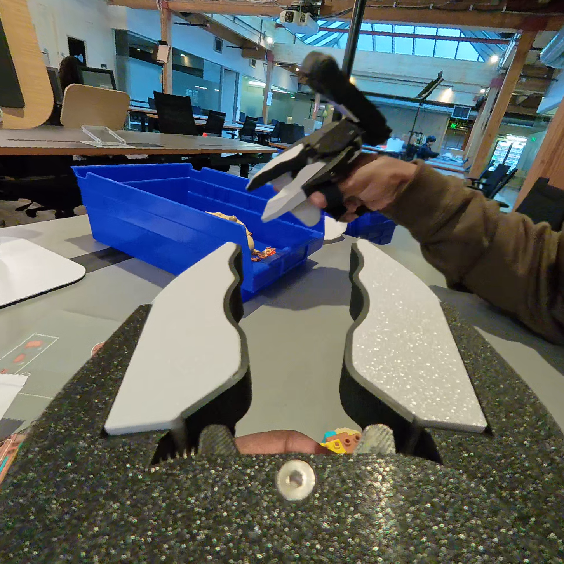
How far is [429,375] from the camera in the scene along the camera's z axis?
70mm

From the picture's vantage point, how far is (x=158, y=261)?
1.376 ft

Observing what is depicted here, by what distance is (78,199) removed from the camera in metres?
1.980

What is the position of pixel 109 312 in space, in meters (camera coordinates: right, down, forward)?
(-0.173, 0.030, 0.329)

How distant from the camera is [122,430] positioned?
0.064 metres

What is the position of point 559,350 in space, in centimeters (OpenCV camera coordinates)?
(35.2, 8.7, 38.2)

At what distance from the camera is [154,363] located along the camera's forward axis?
0.077 m

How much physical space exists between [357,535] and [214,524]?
0.067 ft

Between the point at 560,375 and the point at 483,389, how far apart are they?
15.29 inches

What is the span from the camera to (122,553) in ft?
0.149

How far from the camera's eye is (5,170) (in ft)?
5.037

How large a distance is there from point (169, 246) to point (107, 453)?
357mm

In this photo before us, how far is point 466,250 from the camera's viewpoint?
0.383m

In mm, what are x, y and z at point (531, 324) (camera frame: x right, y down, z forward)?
(329, 55, 397)

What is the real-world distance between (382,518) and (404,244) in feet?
2.962

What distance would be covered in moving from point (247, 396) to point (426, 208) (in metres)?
0.369

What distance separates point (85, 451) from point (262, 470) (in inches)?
1.33

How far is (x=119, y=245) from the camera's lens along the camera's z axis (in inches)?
17.54
